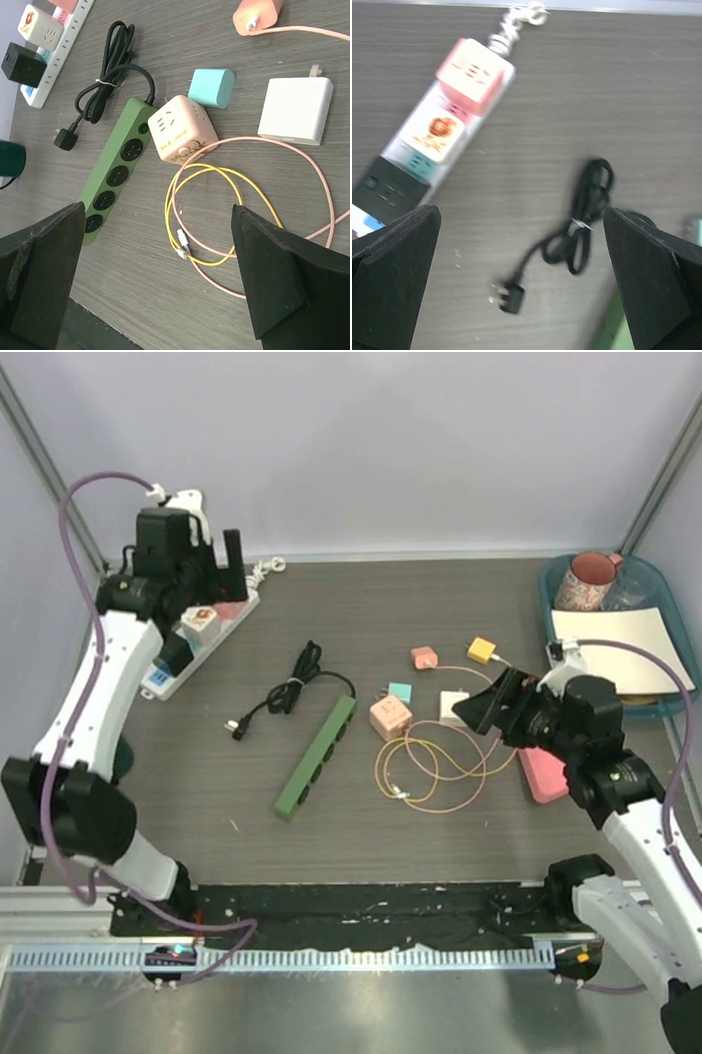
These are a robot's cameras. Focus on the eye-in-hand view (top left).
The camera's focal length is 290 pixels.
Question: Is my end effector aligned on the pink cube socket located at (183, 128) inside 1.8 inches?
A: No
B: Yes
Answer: A

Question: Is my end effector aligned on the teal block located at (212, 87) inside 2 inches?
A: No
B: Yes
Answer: A

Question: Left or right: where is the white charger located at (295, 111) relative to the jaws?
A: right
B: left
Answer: A

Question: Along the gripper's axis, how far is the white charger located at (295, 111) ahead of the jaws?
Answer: 5 inches

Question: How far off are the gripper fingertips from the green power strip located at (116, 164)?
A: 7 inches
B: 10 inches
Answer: B

